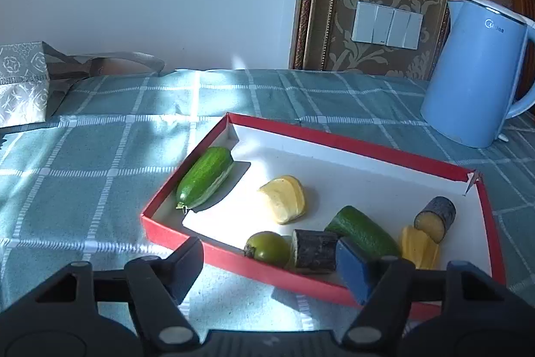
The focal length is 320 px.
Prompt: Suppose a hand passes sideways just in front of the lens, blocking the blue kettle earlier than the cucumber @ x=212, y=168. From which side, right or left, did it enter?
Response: right

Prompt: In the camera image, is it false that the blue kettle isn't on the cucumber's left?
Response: no

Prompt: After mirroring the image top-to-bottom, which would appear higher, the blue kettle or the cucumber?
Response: the cucumber

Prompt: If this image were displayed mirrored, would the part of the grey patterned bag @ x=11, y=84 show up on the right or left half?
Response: right

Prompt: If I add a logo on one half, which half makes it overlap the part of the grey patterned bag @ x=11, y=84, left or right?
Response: left

